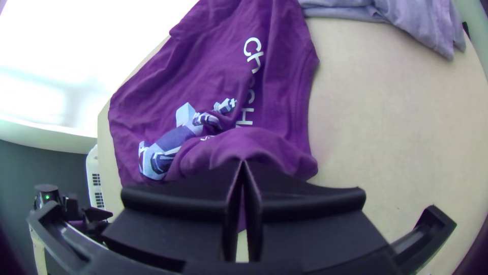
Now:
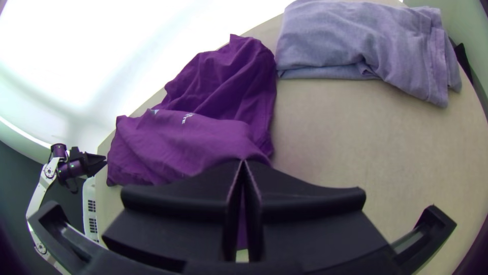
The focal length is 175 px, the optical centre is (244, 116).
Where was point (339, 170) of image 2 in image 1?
[357, 103]
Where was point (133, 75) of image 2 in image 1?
[132, 31]
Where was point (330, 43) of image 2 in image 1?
out of view
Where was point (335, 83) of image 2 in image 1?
[346, 23]
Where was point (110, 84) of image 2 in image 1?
[107, 45]
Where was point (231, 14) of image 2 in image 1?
out of view
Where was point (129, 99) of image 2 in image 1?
[128, 57]
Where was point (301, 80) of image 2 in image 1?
[312, 18]
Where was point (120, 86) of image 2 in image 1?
[118, 45]
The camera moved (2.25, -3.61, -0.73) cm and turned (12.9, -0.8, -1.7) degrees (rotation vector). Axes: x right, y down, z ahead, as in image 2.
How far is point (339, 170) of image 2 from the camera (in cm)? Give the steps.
Same point in image 1: (357, 103)
Lens distortion: too large to triangulate
Depth by eye ≈ 18.1 cm
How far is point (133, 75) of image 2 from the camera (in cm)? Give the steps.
Same point in image 1: (132, 31)
Lens distortion: too large to triangulate
Depth by eye ≈ 42.5 cm
